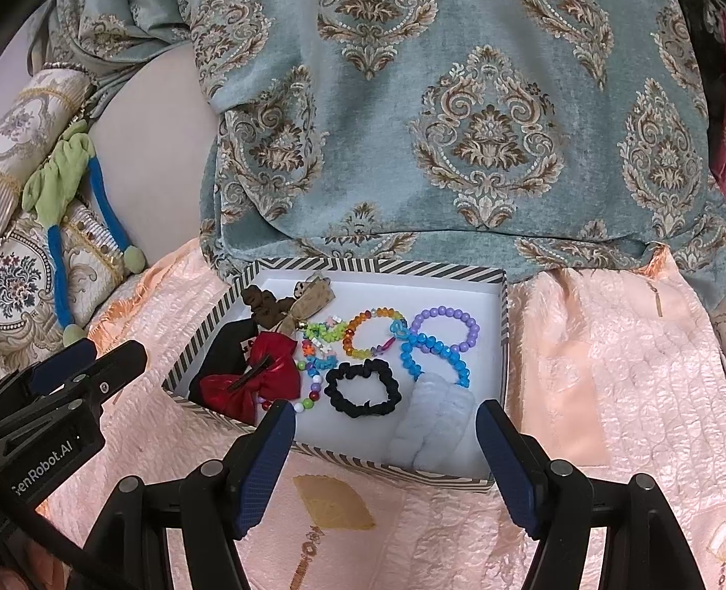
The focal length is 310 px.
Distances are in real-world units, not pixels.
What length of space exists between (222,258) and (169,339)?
16.2 cm

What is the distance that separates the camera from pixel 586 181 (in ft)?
1.034

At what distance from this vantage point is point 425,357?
0.952 ft

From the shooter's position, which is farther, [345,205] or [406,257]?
[345,205]

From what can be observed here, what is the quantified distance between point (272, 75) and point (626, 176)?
541 mm

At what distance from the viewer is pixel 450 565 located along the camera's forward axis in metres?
0.142

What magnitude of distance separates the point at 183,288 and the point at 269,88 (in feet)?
1.175

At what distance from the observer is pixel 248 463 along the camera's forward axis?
69 mm

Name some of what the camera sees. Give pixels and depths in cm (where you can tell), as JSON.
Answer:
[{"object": "black scrunchie", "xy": [363, 388], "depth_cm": 27.5}, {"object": "orange multicolour bracelet", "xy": [371, 332]}, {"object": "pale fluffy scrunchie", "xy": [437, 429], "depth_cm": 19.5}, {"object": "blue bead bracelet", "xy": [429, 347]}, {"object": "red bow", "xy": [262, 378], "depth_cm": 27.7}, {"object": "purple bead bracelet", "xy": [447, 327]}]

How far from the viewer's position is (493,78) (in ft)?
1.036

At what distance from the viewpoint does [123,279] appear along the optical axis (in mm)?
663

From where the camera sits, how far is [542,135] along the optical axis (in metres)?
0.317

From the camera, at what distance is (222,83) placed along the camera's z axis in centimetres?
37.3

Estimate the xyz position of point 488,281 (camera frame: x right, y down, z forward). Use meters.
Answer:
(0.139, -0.016, 0.327)

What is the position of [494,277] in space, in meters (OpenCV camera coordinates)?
(0.144, -0.021, 0.322)

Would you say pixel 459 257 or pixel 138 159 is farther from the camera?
pixel 138 159

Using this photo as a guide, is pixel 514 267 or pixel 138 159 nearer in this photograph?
pixel 514 267

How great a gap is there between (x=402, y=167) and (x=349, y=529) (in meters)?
0.409
